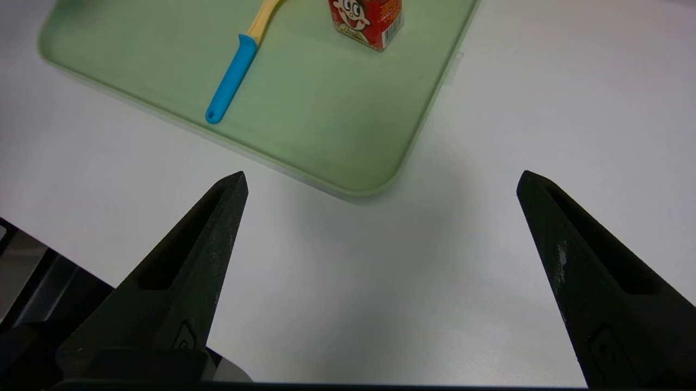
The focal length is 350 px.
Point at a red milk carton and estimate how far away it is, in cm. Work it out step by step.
Position in the image: (368, 19)
Endpoints: (334, 25), (401, 25)
Size in pixels = 401 - 334 = 67 px
Physical size ≈ 5.2 cm
Depth = focal length × physical size / size in pixels = 350 × 5.2 / 67 = 27.2 cm
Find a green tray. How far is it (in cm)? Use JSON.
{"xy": [329, 106], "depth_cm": 27.8}
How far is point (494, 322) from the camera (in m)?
0.226
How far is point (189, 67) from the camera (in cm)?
31.1
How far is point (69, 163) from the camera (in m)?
0.313
